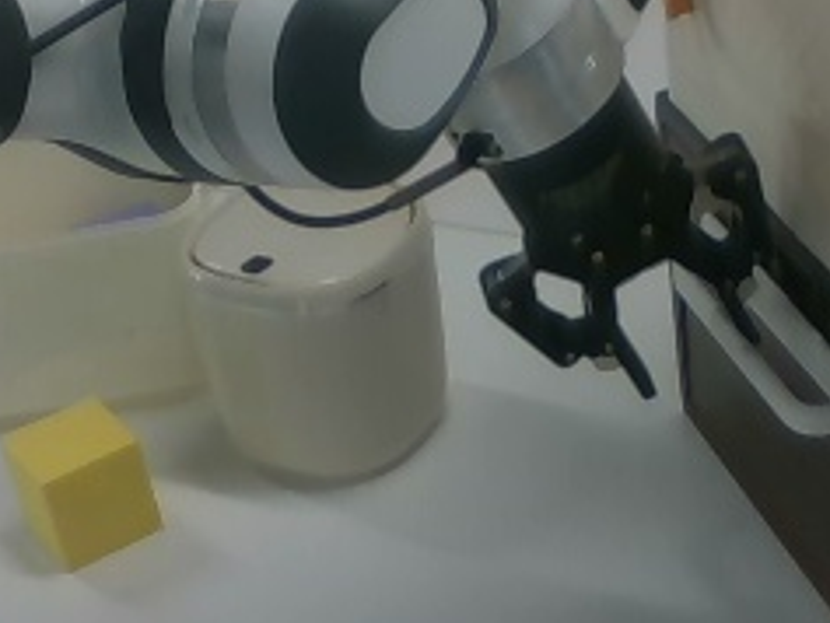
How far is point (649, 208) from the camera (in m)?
0.96
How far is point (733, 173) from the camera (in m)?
0.95
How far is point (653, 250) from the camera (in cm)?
96.1
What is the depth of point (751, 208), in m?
0.96
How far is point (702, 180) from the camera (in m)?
0.96
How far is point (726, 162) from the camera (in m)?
0.96
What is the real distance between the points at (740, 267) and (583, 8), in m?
0.18
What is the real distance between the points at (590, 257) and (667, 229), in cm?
3.7
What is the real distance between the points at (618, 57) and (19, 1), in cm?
25.0
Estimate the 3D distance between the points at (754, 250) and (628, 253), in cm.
6.0
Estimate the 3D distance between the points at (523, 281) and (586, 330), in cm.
4.7
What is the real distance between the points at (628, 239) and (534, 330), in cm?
6.3
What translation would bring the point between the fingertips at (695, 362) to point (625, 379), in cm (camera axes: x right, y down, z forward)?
-3.5, 0.8, -1.0
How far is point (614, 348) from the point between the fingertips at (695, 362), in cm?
5.2
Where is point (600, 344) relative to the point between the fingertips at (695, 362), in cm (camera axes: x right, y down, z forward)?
-4.8, -0.8, -3.3
